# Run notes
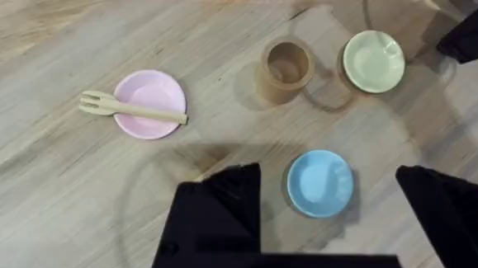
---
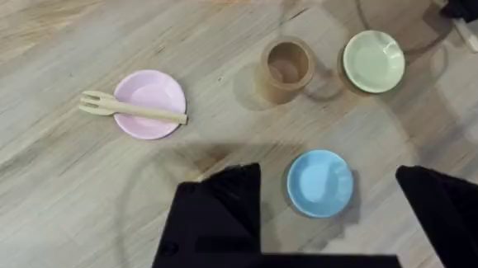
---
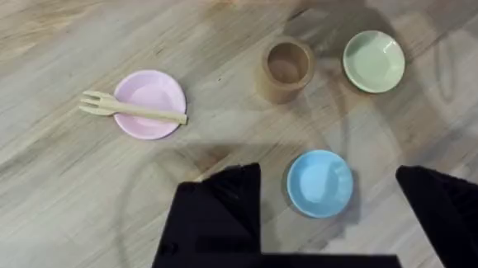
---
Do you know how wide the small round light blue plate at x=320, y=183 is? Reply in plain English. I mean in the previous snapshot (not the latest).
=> Width-wise, the small round light blue plate at x=320, y=183 comes in at 8.0 cm.
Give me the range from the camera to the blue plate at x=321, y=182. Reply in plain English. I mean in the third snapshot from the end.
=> The distance between the lens and the blue plate at x=321, y=182 is 35.8 cm.
